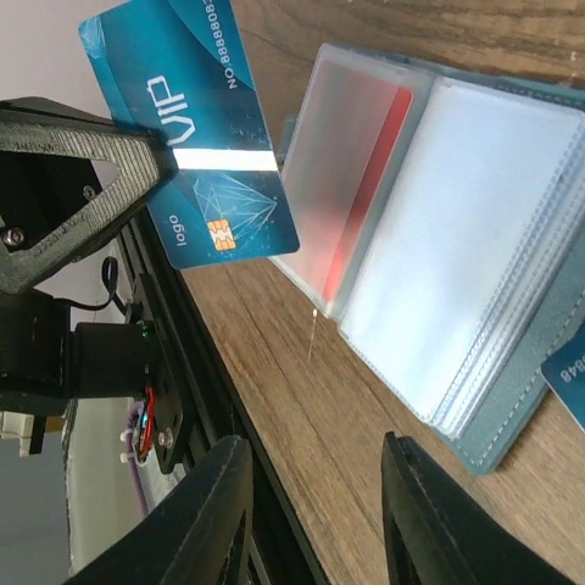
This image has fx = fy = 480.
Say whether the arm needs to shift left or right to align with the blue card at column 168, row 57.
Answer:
Going by the photo, left.
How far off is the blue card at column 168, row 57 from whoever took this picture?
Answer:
It's 14.0 cm away.
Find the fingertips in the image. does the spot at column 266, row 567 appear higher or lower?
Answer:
The spot at column 266, row 567 is lower in the image.
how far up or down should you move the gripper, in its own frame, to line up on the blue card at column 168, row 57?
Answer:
Should be 7.5 cm up.
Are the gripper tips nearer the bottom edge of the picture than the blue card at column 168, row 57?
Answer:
Yes.
